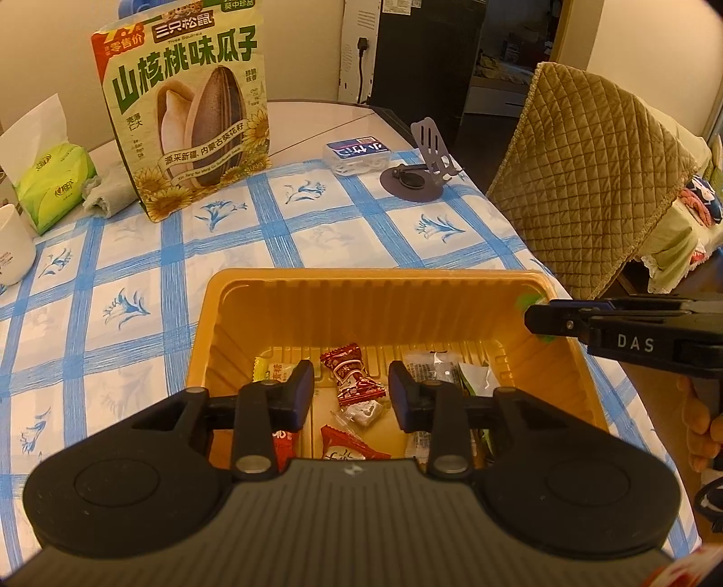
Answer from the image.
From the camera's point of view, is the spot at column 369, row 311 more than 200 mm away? yes
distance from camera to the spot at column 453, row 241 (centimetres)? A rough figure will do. 37 cm
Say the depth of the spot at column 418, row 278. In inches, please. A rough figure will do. 10 in
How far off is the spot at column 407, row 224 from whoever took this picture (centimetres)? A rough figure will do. 39 cm
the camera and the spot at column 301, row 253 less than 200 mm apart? no
